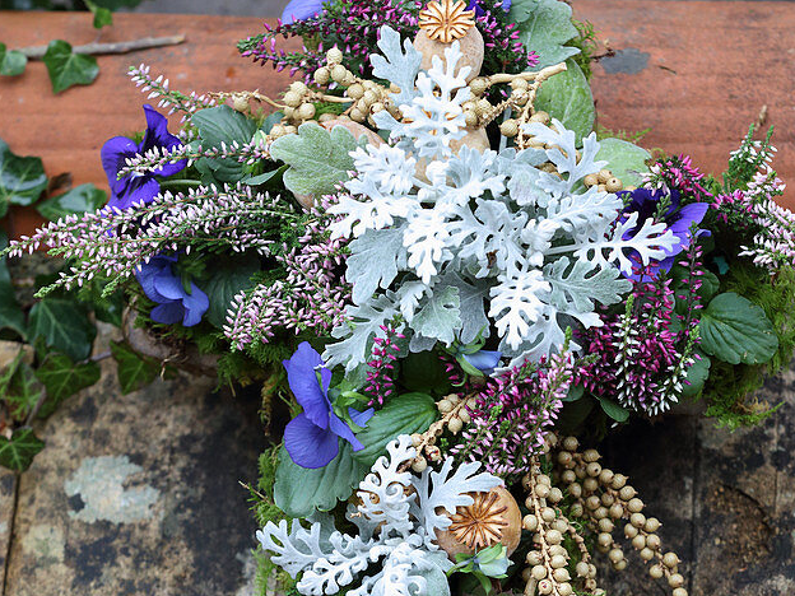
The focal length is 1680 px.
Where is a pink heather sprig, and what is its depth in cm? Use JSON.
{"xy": [516, 414], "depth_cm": 68.7}
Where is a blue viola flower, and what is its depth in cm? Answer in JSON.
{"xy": [317, 413], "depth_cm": 68.4}
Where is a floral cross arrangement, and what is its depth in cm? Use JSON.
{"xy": [441, 339], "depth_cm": 68.5}
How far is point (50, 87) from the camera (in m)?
0.893
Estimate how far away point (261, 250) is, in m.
0.742
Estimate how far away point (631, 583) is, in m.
0.811
